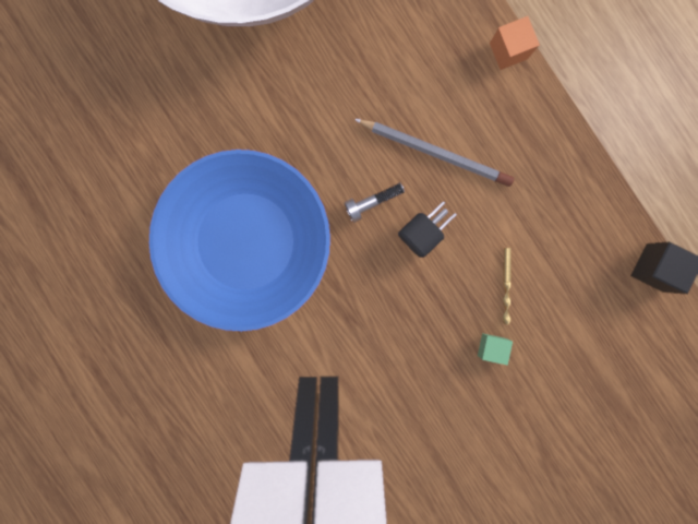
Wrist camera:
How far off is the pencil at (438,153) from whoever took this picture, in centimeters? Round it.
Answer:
37 centimeters
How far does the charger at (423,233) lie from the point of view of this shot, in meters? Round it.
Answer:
0.35 meters
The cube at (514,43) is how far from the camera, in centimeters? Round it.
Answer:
36 centimeters
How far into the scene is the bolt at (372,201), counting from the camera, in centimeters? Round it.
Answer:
37 centimeters
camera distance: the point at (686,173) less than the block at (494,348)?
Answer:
no
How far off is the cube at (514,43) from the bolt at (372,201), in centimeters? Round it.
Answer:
16 centimeters
